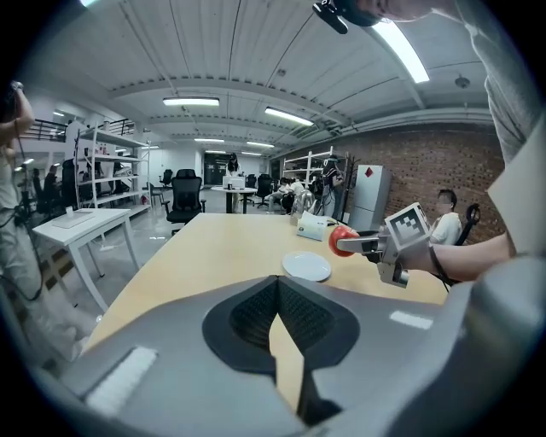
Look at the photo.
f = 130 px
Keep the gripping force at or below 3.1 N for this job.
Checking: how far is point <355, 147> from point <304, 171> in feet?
approximately 5.4 feet
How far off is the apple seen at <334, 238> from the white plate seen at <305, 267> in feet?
approximately 0.4 feet
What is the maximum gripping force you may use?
The maximum gripping force is 3.1 N.
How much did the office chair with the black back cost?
I can't tell the chair's price from a photo.
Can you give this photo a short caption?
A wide-angle view over a wooden table in a busy workspace with a brick wall.
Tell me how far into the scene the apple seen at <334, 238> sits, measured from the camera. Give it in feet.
approximately 1.0 feet
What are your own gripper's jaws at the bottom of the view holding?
Nothing, they're empty.
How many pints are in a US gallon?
8 pints
